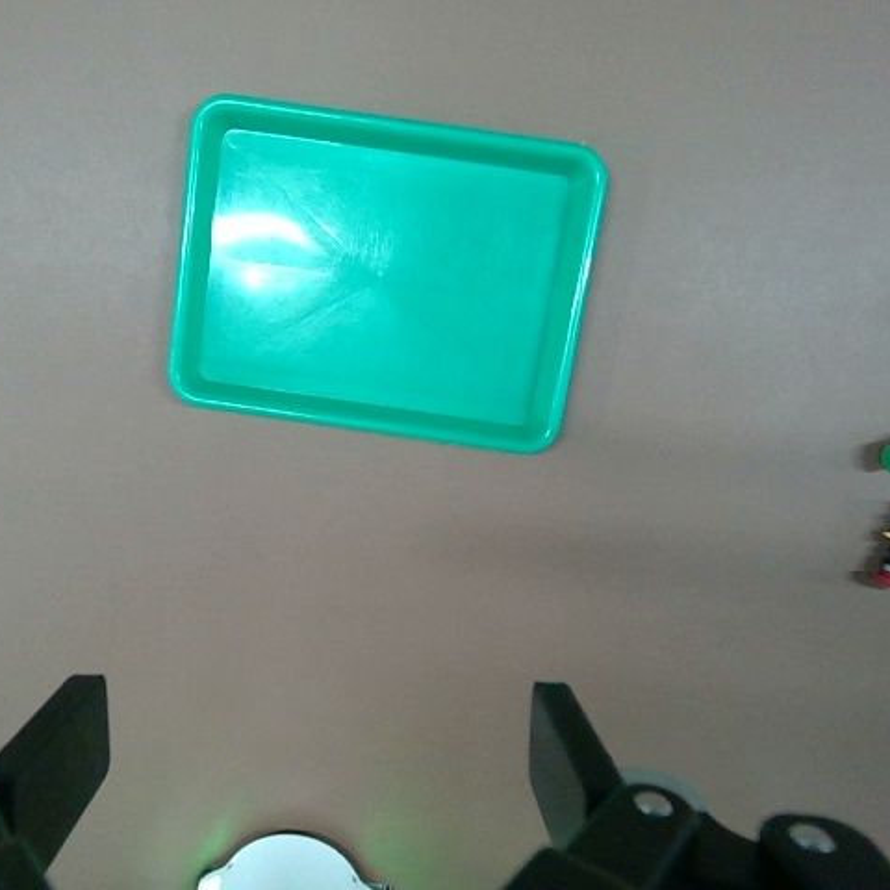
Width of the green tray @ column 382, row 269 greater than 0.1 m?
yes
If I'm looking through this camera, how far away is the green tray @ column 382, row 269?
Approximately 613 mm.
